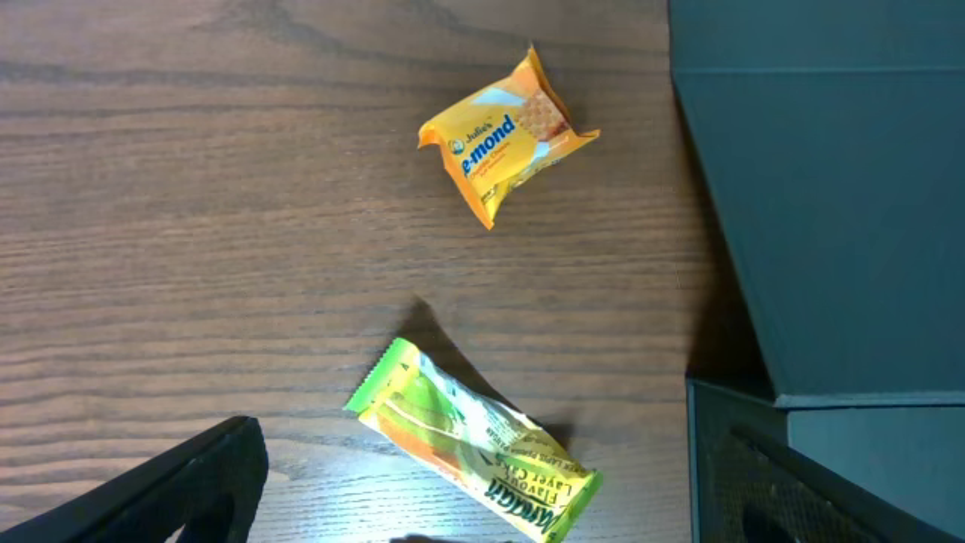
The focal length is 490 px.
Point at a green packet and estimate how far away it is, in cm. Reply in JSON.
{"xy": [477, 442], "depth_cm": 23.5}
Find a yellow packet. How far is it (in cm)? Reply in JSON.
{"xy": [504, 134], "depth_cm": 23.6}
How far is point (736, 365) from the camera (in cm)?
25.9
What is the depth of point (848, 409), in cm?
17.3
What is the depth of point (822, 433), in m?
0.17
